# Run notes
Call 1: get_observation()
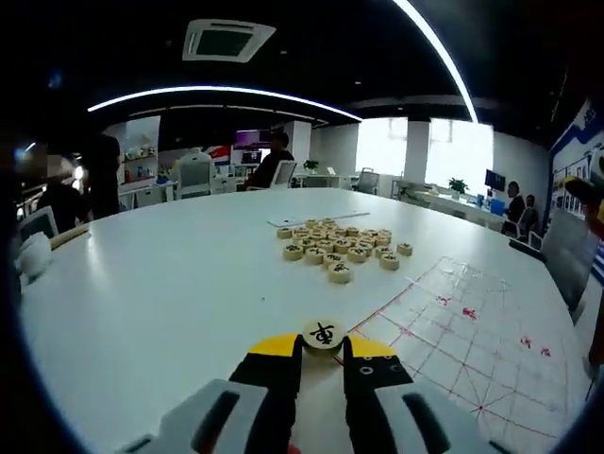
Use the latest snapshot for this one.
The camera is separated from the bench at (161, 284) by 17.4 cm.
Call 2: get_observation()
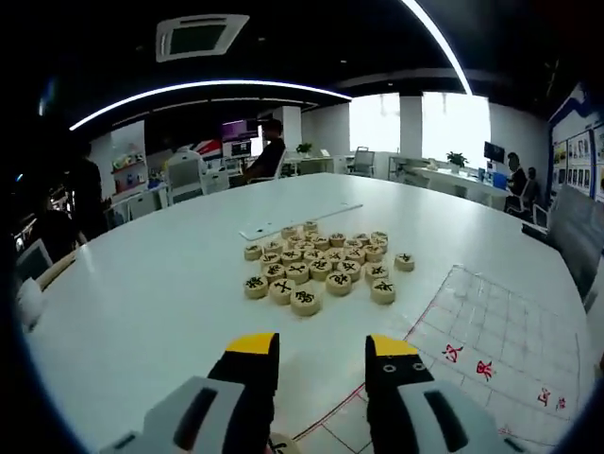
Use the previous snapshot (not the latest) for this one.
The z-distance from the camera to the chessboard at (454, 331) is 13.6 cm.
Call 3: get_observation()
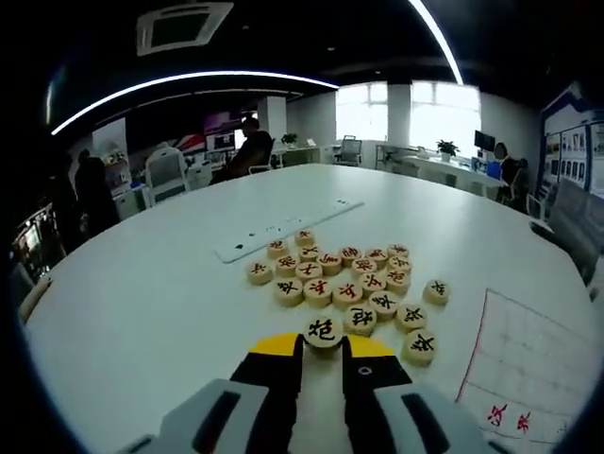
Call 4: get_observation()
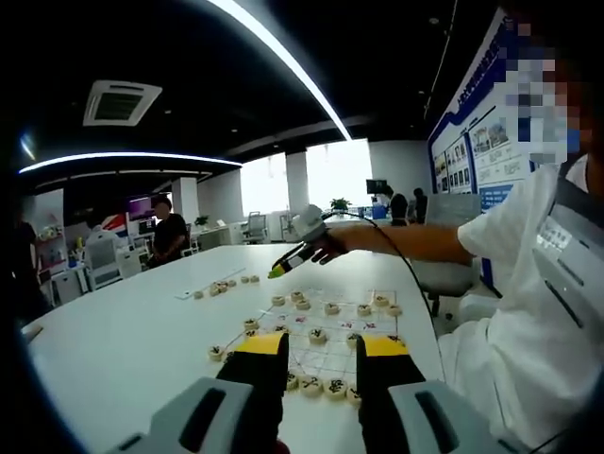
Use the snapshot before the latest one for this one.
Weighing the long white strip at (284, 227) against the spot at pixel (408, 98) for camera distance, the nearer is the long white strip at (284, 227).
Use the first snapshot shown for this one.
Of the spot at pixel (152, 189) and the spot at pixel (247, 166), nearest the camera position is the spot at pixel (152, 189).
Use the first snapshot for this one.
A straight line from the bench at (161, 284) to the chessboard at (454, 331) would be 30.3 cm long.
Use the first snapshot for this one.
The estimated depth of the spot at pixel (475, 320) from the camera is 14.5 cm.
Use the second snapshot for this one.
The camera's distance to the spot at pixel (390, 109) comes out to 394.9 cm.
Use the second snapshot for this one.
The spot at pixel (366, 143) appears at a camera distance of 481.0 cm.
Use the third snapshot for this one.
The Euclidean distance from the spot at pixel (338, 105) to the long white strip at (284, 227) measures 590.3 cm.
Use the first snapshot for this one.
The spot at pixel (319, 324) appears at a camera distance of 12.4 cm.
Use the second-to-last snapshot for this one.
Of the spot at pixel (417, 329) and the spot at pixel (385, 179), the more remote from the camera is the spot at pixel (385, 179).
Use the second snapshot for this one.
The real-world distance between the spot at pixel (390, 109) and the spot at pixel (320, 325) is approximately 547.5 cm.
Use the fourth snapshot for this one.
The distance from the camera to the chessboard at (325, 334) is 29.5 cm.
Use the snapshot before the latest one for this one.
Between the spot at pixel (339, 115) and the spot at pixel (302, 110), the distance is 155.8 cm.
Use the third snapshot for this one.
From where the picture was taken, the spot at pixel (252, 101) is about 497.7 cm away.
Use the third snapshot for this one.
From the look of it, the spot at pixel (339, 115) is 475.2 cm from the camera.
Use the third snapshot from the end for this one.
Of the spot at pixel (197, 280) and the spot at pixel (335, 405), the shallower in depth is the spot at pixel (335, 405).
